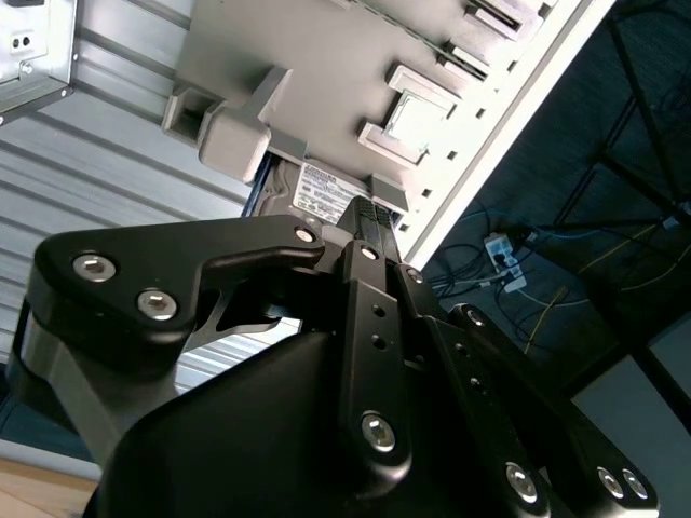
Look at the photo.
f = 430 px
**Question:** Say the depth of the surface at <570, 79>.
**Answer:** Roughly 1107 millimetres.

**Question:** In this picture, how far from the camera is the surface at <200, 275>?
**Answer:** Roughly 83 millimetres.

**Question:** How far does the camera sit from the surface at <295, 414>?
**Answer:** Roughly 69 millimetres.

